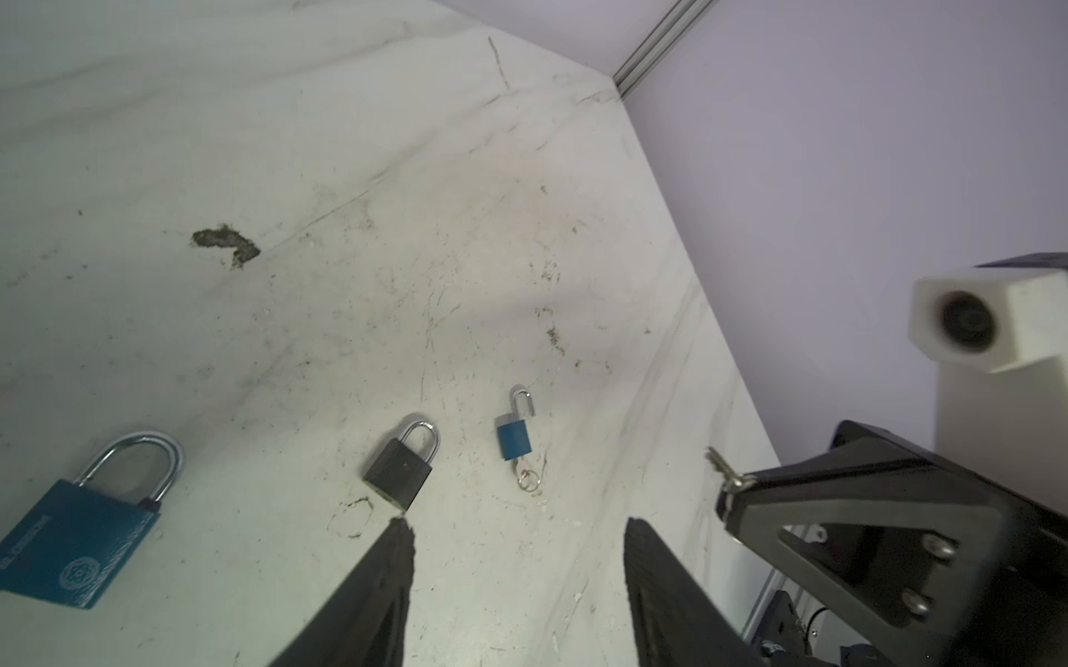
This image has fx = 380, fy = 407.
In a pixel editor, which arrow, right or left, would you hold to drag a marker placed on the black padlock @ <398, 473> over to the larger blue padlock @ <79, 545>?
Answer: Left
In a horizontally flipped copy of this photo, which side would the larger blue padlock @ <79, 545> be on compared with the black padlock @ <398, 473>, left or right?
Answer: Right
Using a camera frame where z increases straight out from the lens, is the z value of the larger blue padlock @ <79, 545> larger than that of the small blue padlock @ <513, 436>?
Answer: No
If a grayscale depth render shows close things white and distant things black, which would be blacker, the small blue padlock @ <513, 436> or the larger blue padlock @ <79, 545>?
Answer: The small blue padlock
